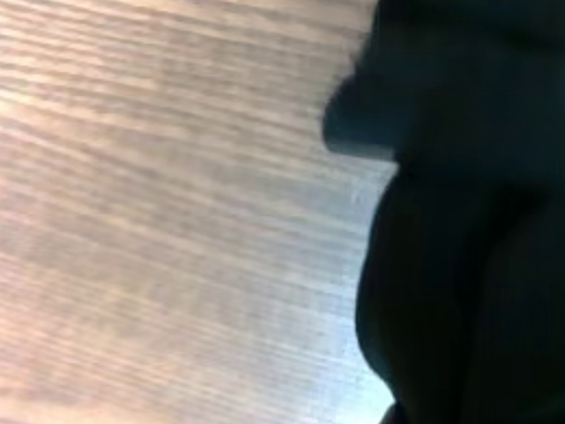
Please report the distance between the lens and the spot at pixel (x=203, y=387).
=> 8.4 in.
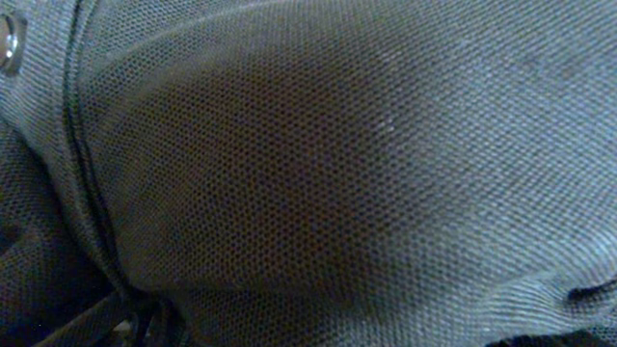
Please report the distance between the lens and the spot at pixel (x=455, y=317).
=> 2.3 in.
